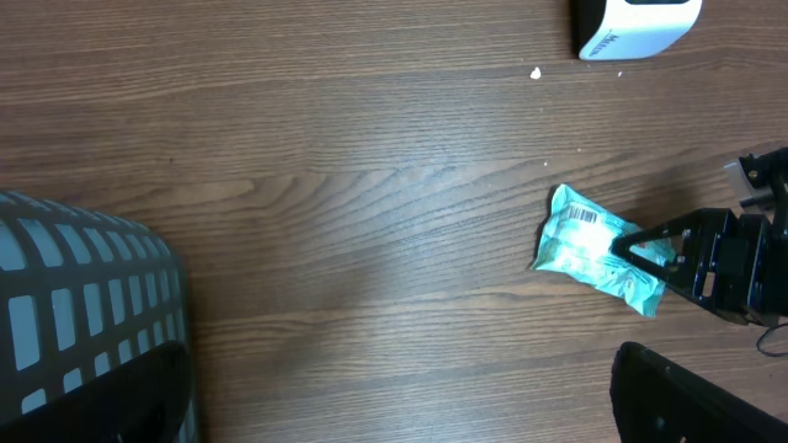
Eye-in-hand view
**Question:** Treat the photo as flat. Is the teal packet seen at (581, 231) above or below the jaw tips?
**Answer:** Above

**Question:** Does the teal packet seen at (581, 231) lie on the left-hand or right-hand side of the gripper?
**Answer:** Right

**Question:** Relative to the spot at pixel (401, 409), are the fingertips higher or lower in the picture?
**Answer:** Higher

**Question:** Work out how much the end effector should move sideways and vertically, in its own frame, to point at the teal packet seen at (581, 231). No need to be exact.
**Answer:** 17 centimeters right and 10 centimeters down

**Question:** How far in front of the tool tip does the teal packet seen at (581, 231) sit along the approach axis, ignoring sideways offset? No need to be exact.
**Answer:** About 26 centimeters

